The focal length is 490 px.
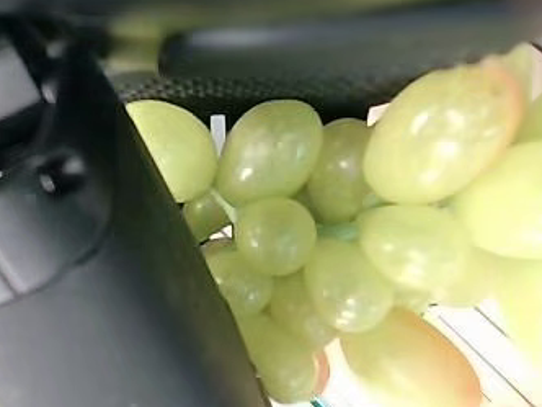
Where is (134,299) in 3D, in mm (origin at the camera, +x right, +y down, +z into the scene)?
(-20, 14, 68)

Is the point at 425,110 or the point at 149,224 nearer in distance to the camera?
the point at 149,224

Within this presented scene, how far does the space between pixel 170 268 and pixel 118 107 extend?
0.025 m

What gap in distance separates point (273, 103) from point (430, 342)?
70 millimetres

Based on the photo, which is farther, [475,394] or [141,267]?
[475,394]

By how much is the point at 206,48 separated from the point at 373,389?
0.100 metres

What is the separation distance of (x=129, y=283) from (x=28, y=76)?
0.097 feet

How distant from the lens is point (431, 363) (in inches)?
4.95

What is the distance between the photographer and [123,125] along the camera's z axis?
0.068m

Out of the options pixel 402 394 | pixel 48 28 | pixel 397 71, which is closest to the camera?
pixel 48 28

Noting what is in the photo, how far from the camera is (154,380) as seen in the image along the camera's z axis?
74 millimetres

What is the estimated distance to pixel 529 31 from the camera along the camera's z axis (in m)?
0.076

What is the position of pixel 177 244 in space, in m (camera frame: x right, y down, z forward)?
(-0.015, 0.006, 0.077)

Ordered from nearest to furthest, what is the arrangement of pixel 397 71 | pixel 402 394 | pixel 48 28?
pixel 48 28 < pixel 397 71 < pixel 402 394

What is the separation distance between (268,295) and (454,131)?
0.051 m

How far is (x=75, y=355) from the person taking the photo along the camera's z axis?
65 mm

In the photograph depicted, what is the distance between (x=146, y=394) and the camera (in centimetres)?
7.4

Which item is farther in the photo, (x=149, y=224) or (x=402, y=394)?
(x=402, y=394)

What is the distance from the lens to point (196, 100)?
0.112 m

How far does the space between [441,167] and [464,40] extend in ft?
0.119

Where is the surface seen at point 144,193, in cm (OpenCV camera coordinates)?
(-1.8, -0.2, 7.0)

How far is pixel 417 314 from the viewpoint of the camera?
0.128 m

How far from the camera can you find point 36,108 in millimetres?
58
